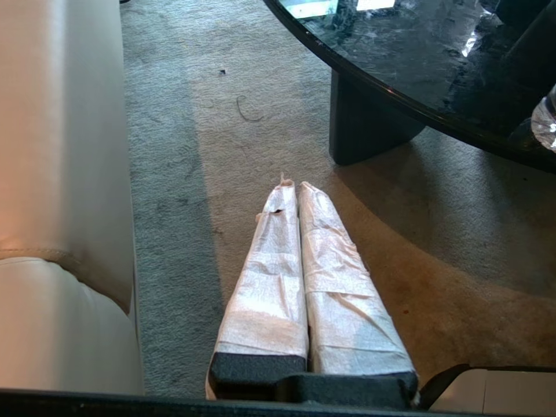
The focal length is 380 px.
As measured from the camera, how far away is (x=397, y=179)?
877 mm

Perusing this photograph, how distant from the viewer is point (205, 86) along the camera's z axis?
1.007 meters

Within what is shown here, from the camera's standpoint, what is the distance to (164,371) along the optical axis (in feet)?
2.180

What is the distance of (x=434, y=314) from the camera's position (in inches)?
28.86

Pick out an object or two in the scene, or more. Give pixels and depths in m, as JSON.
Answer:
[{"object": "sofa", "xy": [6, 145], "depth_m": 0.353}]

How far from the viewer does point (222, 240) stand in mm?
790

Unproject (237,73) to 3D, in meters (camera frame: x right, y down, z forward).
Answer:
(-0.112, -0.370, 1.033)

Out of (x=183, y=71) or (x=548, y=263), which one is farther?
(x=183, y=71)

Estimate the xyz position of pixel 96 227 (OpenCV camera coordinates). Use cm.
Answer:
(-20.1, 2.1, 40.6)

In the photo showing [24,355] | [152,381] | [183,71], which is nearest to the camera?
[24,355]

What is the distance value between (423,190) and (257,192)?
375 mm

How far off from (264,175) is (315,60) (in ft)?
1.349

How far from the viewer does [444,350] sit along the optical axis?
0.703m

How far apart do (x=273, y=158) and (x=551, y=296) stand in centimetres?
63.7

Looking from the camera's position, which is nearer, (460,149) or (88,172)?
(88,172)

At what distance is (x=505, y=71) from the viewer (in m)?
0.408

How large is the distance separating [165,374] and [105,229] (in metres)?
0.362

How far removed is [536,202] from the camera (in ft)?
2.821
